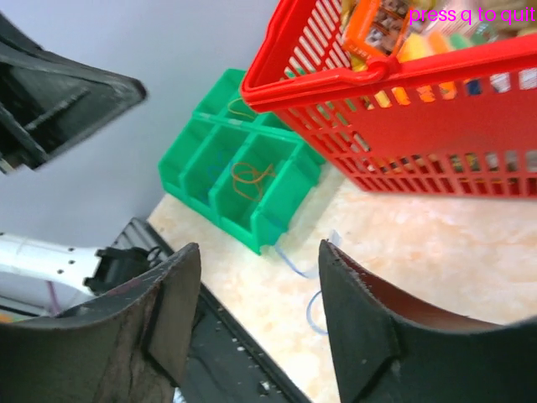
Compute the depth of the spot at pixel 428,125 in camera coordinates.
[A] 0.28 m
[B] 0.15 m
A
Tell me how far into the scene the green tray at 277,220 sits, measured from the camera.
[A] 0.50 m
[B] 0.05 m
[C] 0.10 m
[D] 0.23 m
A
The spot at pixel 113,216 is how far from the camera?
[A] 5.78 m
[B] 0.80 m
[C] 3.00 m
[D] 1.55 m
B
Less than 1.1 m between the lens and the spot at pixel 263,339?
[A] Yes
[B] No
A
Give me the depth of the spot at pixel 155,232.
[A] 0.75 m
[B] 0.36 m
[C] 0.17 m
A
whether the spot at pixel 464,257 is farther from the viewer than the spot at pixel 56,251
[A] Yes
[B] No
B
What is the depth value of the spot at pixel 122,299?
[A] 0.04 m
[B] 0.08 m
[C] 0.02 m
B
